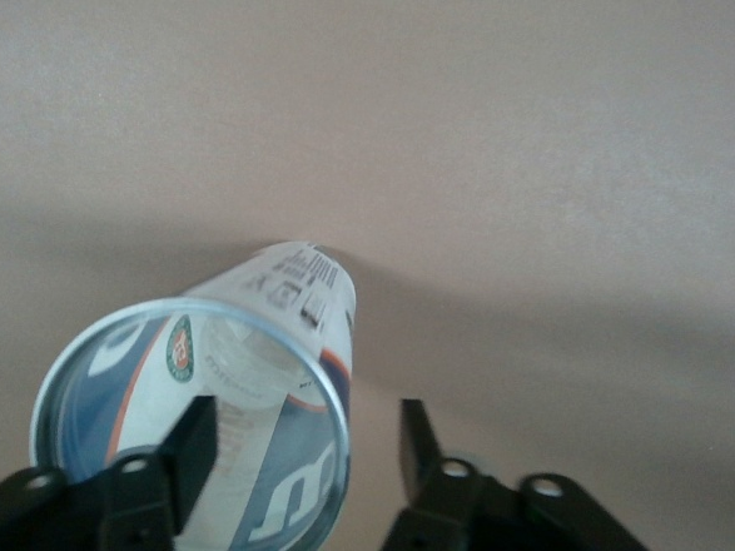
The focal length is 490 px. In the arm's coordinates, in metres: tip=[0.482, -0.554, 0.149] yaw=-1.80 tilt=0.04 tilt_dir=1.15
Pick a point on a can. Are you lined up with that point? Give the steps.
Can: pixel (273, 327)
Spot straight below the gripper: (331, 331)
Gap right in the image ≈ -0.004 m
Gap up in the image ≈ 0.047 m
Image right, in the arm's axes = (cos(yaw), sin(yaw)) = (cos(-1.80), sin(-1.80)) = (-0.227, -0.974)
Image up, in the arm's axes = (-sin(yaw), cos(yaw)) = (0.974, -0.227)
Move = gap right * image right + gap up * image up = -0.004 * (-0.227, -0.974) + 0.047 * (0.974, -0.227) = (0.047, -0.007) m
Target = tip + move = (0.482, -0.554) + (0.047, -0.007) = (0.529, -0.561) m
Length of the move = sqrt(0.047^2 + (-0.007)^2) = 0.048 m
Lined up (within 0.02 m)? 0.048 >= 0.02, so no
